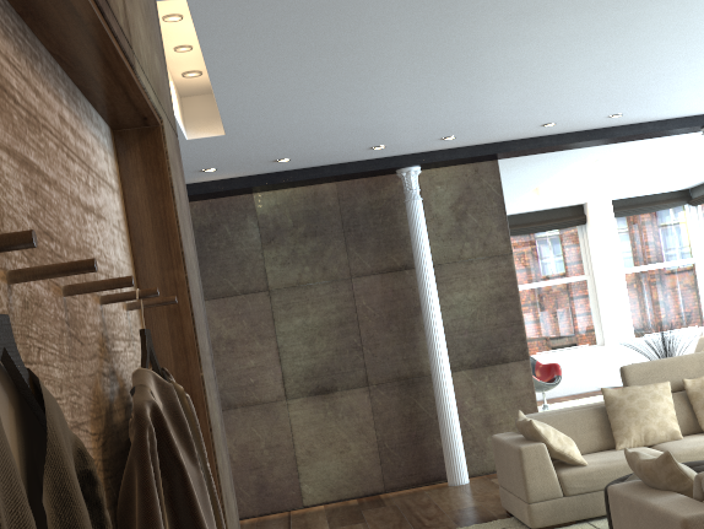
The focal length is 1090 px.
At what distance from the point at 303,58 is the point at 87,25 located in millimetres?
4400

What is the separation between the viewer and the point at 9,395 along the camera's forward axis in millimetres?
1011

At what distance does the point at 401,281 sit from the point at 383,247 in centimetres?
36

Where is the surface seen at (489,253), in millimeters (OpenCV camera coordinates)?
(1294, -104, 10151)

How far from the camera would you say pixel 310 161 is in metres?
9.37

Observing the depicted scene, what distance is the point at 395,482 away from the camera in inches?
391

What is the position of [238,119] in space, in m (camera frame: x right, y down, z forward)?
(-0.74, -0.95, 7.30)

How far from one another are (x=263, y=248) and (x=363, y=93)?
3239mm

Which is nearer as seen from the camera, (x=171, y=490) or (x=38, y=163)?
(x=38, y=163)

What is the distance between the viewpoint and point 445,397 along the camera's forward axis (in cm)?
971

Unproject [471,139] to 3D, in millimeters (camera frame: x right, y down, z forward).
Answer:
(1039, -1084, 9436)

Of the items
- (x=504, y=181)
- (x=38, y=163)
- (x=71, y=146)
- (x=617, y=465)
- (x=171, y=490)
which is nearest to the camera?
(x=38, y=163)

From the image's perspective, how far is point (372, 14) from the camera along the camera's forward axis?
5341 mm

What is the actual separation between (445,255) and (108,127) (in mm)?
7913

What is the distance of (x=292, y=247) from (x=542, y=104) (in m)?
2.85

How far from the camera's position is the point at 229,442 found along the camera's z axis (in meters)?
9.88

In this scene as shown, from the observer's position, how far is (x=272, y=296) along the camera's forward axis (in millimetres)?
10001

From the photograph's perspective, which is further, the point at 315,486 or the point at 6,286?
the point at 315,486

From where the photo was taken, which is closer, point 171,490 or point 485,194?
point 171,490

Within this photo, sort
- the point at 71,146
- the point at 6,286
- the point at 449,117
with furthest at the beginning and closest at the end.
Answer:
the point at 449,117
the point at 71,146
the point at 6,286

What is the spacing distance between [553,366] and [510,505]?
818 cm

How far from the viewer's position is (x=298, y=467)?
9897mm

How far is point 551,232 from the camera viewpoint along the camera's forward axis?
17477mm
